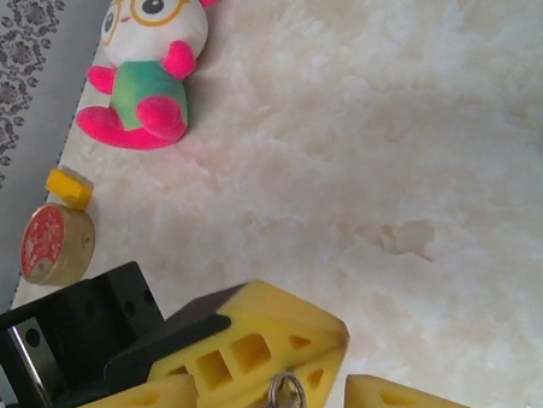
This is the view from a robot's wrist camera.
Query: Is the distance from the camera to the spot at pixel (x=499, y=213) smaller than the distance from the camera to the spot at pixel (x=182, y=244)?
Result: Yes.
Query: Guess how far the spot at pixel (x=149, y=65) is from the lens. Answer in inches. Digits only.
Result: 18.9
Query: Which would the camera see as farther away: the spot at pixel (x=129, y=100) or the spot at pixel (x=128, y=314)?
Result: spot at pixel (x=129, y=100)
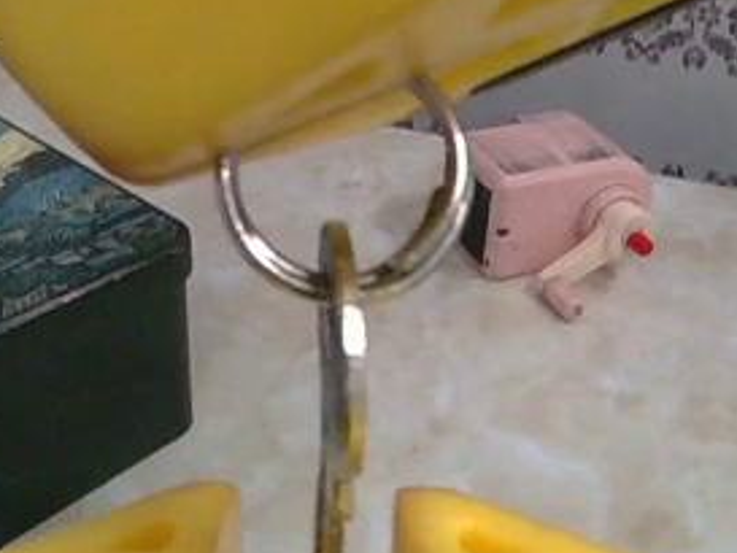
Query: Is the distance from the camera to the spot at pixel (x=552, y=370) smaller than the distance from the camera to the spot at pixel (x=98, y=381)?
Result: No.
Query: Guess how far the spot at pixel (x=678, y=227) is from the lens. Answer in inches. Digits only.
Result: 21.9
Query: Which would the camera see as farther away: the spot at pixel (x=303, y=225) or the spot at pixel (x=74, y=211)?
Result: spot at pixel (x=303, y=225)
